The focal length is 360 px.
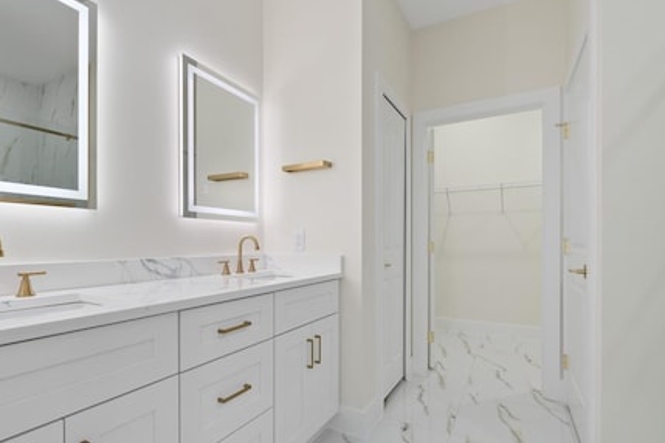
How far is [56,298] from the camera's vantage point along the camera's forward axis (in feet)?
3.82

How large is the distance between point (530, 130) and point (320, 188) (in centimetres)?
305

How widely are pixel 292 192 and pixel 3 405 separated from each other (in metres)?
1.69

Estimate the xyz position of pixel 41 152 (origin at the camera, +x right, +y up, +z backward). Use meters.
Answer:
(-1.05, 0.25, -1.27)

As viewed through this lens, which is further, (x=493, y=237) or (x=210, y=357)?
(x=493, y=237)

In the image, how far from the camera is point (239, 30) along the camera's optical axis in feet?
7.26

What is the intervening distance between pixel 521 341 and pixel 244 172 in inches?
131

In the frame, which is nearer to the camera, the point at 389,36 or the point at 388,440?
the point at 388,440

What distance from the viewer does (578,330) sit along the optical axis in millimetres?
2056

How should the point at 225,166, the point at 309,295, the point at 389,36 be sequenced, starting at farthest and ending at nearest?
the point at 389,36 > the point at 225,166 > the point at 309,295

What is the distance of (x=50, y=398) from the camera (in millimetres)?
766

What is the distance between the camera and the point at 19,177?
1.21 m

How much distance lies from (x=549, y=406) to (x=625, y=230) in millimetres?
1493

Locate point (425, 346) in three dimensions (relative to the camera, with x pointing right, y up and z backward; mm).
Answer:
(754, -1028, -2975)

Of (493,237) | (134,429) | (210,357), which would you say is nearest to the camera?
(134,429)

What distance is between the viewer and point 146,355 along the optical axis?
97 cm

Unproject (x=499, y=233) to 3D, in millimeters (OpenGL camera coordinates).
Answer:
(1840, -134, -4061)

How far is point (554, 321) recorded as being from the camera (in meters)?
2.53

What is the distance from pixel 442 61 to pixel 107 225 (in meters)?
2.70

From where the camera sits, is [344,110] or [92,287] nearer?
[92,287]

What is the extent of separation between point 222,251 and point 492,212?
10.5ft

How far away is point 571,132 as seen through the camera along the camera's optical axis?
235cm

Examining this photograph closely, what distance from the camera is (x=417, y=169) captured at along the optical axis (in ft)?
9.70
